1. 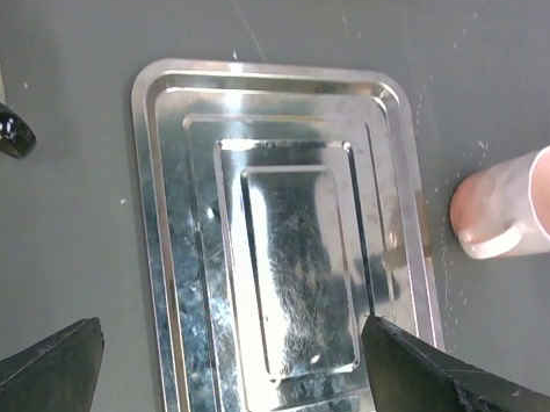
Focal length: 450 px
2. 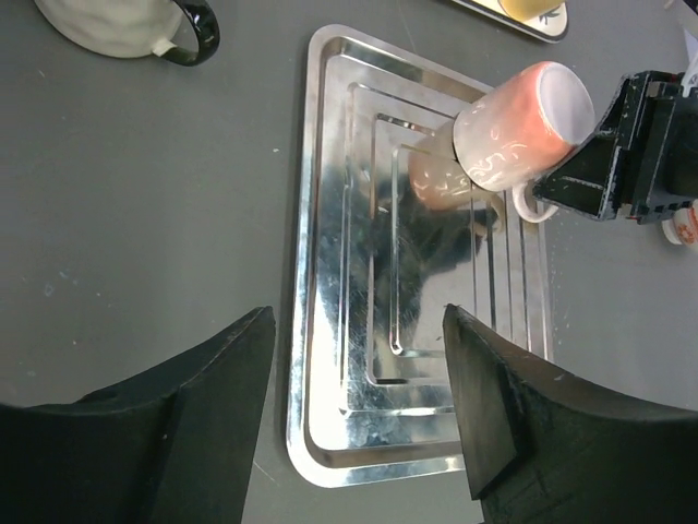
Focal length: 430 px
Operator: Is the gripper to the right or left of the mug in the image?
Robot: right
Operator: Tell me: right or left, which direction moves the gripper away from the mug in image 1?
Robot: left
